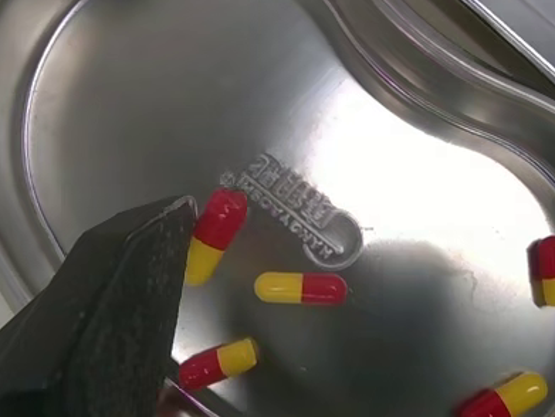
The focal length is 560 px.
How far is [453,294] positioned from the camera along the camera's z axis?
5.40 inches

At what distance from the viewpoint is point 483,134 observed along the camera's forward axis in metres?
0.139

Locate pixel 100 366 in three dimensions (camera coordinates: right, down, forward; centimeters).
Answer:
(-2.0, 1.8, 6.7)

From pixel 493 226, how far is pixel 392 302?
3.2cm

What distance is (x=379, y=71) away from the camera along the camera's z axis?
0.473ft

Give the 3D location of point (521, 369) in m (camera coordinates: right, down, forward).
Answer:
(0.059, 0.039, 0.132)

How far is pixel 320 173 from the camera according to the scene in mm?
143

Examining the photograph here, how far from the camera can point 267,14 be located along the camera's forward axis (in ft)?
0.504

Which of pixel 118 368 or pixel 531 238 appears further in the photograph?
pixel 531 238

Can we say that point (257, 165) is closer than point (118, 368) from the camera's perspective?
No

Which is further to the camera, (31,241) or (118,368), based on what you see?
(31,241)

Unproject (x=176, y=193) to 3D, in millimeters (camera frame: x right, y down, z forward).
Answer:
(-25, -4, 142)

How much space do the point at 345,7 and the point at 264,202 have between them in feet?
0.184

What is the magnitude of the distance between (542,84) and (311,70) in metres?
0.061

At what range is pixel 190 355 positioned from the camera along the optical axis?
13.2 cm

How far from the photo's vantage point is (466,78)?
0.429 ft

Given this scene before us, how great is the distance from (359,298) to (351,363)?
15 mm

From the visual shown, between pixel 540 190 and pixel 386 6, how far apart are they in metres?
0.061

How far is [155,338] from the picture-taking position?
0.084 metres

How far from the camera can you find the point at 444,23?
0.475ft

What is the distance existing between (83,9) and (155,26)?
0.067 feet
